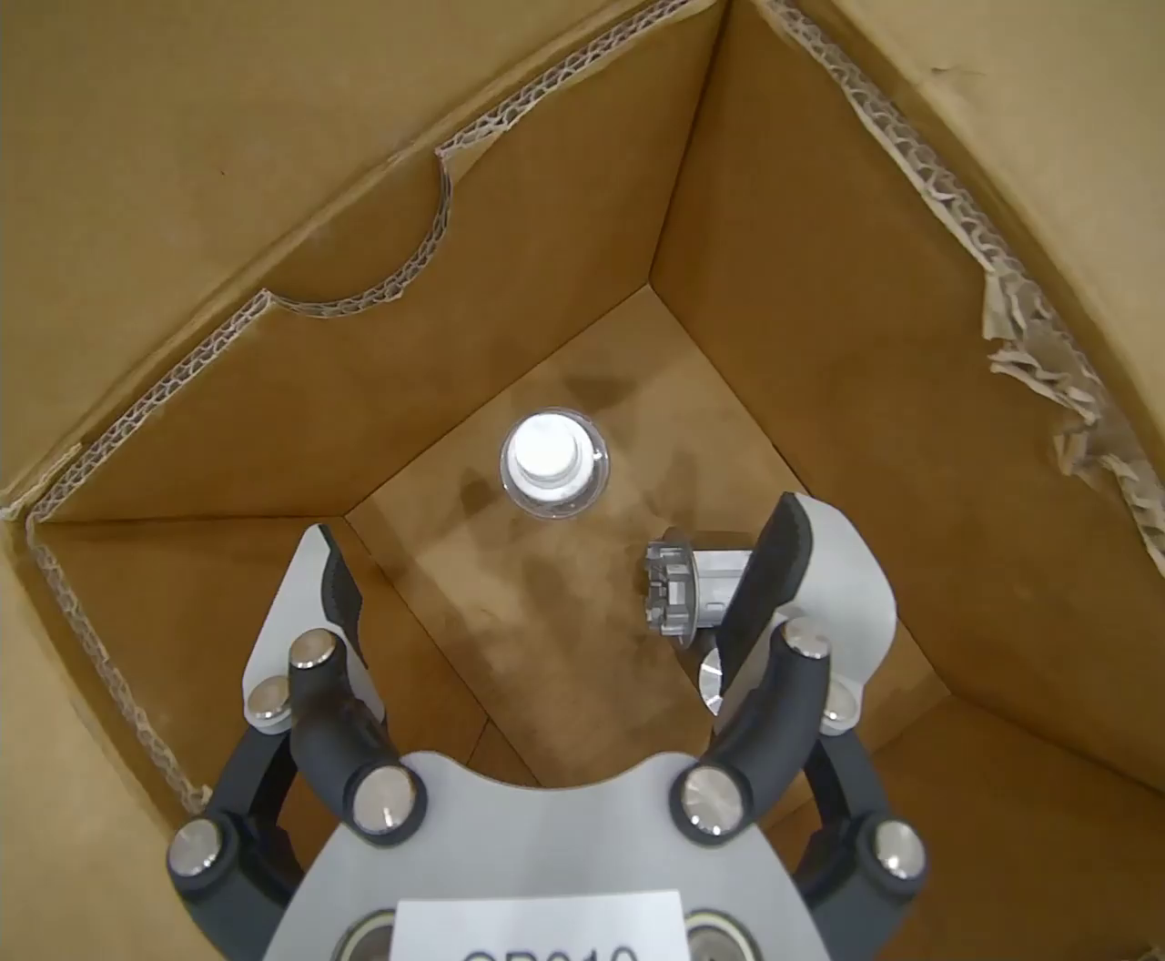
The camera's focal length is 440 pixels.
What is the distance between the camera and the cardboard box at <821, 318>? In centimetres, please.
15.1 cm.

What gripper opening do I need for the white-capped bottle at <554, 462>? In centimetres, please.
6.2 cm.

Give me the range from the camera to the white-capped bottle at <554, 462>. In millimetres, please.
248 mm.

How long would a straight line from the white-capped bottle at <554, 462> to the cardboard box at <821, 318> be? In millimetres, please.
146 mm.

